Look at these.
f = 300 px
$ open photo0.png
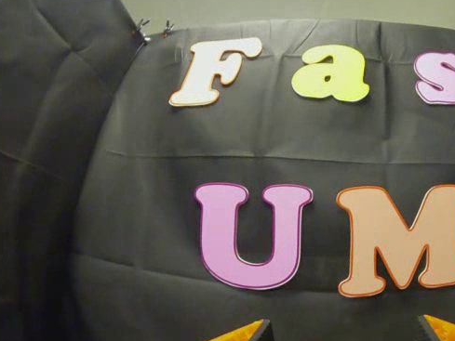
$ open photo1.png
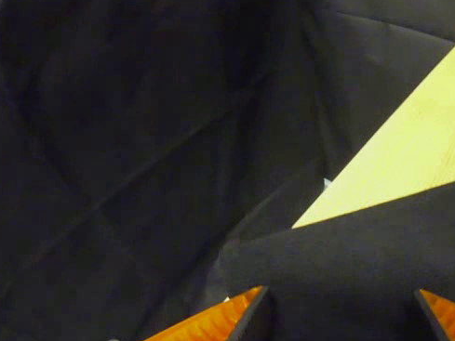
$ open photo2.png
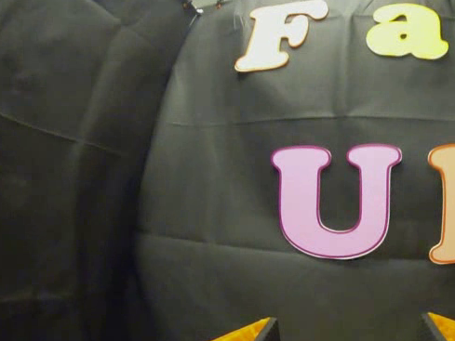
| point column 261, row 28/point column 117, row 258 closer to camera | point column 117, row 258 |
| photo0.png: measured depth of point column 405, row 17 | 173.3 cm |
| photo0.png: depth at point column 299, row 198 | 70.0 cm |
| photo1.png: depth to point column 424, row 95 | 27.0 cm |
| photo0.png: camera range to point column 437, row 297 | 50.2 cm |
